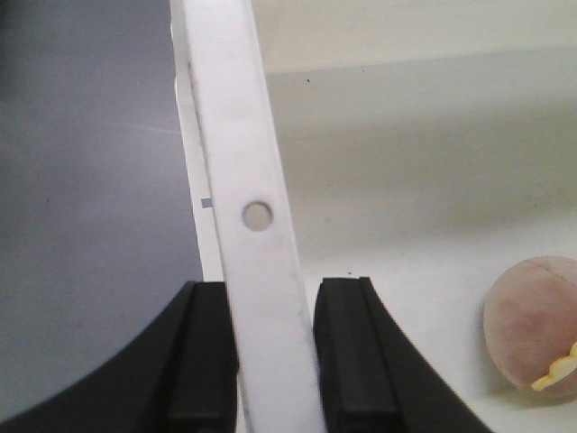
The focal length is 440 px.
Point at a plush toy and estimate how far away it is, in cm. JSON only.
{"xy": [532, 315], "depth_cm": 26.7}
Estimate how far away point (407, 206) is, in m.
0.334
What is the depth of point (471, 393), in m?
0.292
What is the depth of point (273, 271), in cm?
8.8
